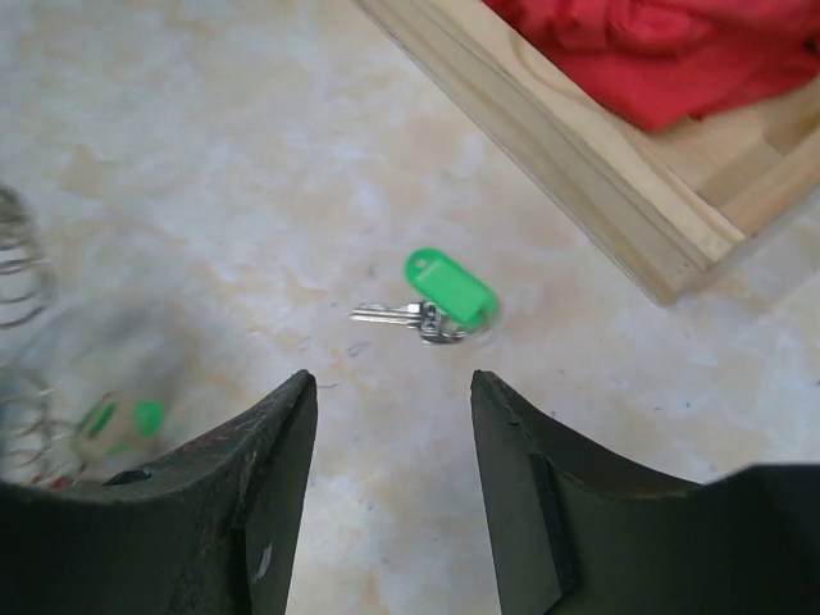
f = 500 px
Q1. Are the gripper fingertips closer than 0.042 meters to the green tag @ x=433, y=274? (yes/no)
A1. No.

